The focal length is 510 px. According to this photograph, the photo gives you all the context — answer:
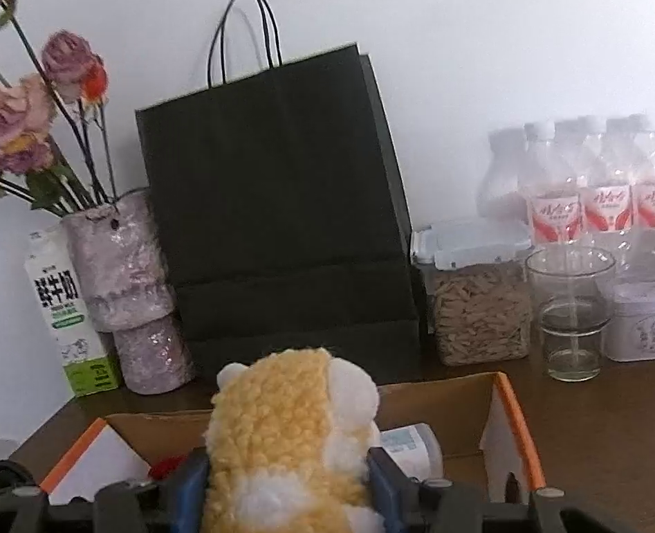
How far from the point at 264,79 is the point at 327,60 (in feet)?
0.223

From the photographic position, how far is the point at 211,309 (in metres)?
0.540

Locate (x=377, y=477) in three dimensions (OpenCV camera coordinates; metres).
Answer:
(0.012, 0.047, 0.109)

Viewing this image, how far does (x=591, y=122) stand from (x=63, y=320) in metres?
0.672

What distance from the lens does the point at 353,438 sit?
0.124 metres

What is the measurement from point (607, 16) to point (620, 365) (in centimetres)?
37.2

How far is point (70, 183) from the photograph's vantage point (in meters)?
0.510

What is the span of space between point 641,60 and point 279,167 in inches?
16.60

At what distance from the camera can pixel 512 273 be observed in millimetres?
467

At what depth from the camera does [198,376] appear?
0.617 m

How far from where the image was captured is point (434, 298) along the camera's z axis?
0.489 meters

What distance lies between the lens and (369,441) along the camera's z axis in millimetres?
127

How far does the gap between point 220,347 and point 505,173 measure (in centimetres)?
36.7

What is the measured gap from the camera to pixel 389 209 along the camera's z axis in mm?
460

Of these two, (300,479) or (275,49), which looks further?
(275,49)

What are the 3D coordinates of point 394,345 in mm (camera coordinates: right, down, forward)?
(67, 76, 502)

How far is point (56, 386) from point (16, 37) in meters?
0.579

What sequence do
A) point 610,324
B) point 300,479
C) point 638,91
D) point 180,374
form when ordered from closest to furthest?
point 300,479 → point 610,324 → point 638,91 → point 180,374

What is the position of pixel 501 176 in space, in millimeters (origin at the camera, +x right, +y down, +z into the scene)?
(191, -102, 540)

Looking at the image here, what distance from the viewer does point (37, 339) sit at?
29.87 inches

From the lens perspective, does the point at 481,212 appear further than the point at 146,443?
Yes

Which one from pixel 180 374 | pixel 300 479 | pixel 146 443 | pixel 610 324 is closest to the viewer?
pixel 300 479

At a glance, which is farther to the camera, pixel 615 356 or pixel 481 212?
pixel 481 212
